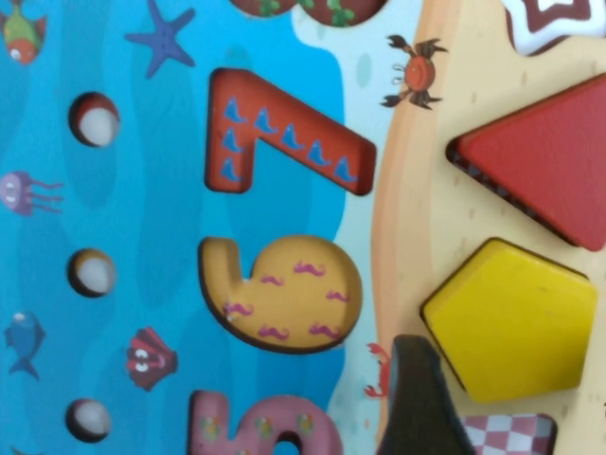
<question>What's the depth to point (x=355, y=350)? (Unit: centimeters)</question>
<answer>13.4 centimetres</answer>
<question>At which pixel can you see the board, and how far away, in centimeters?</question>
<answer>(x=152, y=238), 13.5 centimetres</answer>
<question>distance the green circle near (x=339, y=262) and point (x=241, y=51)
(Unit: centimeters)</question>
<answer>green circle not visible</answer>
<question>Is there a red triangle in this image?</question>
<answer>yep</answer>
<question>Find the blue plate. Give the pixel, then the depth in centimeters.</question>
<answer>blue plate not visible</answer>
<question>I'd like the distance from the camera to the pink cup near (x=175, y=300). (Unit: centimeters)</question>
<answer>not in frame</answer>
